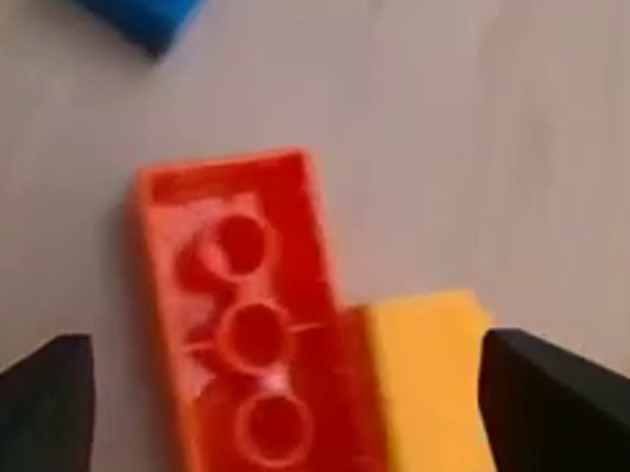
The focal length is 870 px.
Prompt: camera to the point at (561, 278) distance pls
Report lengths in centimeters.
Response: 19.6cm

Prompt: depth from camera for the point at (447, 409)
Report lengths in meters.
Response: 0.149m

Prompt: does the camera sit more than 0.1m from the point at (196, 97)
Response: yes

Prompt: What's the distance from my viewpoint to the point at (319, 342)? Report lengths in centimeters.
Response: 15.4cm

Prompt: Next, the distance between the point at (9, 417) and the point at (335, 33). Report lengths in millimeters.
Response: 131mm

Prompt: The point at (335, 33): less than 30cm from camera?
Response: yes

